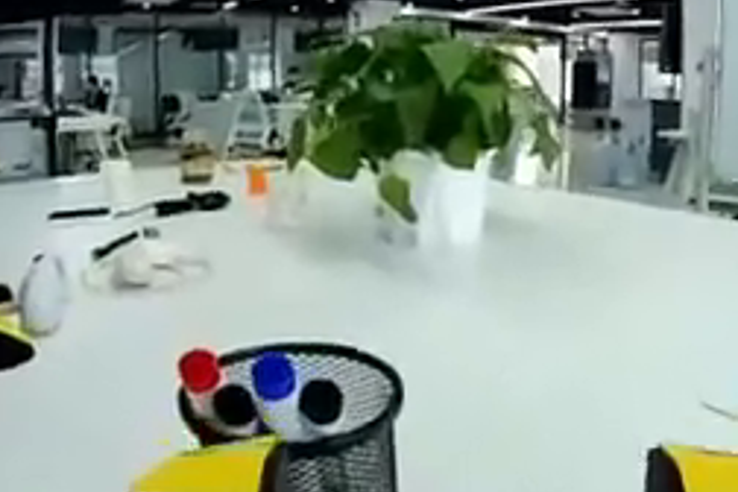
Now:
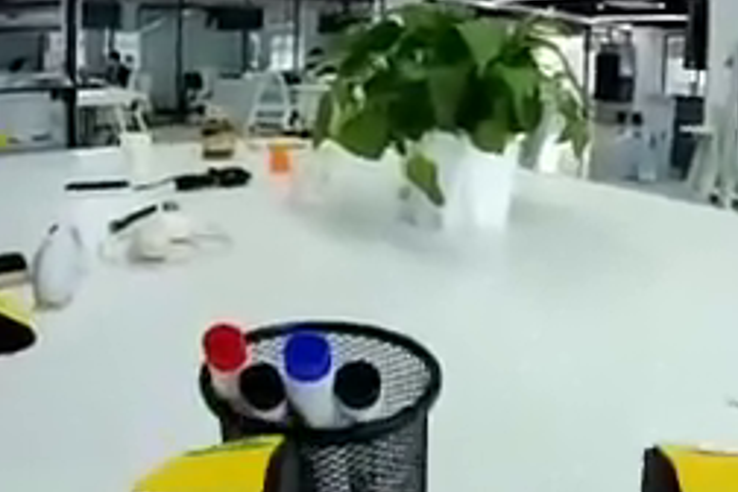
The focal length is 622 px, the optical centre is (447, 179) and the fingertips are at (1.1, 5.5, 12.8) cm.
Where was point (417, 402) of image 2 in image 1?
[380, 417]
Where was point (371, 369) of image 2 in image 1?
[334, 387]
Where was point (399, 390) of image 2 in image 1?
[362, 407]
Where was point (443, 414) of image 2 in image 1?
[407, 428]
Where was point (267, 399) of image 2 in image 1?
[240, 417]
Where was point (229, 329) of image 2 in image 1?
[203, 353]
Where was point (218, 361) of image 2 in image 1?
[193, 384]
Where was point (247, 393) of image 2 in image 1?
[221, 412]
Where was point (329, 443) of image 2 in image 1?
[301, 455]
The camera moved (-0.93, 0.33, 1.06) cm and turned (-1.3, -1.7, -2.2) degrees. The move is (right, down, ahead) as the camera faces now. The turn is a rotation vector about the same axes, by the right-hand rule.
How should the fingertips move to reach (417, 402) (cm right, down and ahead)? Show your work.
Same point in image 1: (380, 417)
Lens distortion: too large to triangulate
Depth: about 19.7 cm
Right of the camera: about -1.0 cm
Down from the camera: about 7.4 cm
Offset = (right, down, depth) - fingertips = (-1.0, 7.4, 19.7) - (1.1, 5.5, 12.8) = (-2.1, 1.9, 6.9) cm
Would the fingertips close on that exact spot? no
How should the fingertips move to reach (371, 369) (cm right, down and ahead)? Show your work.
Same point in image 1: (334, 387)
Lens distortion: too large to triangulate
Depth: about 18.1 cm
Right of the camera: about -2.3 cm
Down from the camera: about 5.8 cm
Offset = (right, down, depth) - fingertips = (-2.3, 5.8, 18.1) - (1.1, 5.5, 12.8) = (-3.4, 0.3, 5.3) cm
Would the fingertips close on that exact spot? no
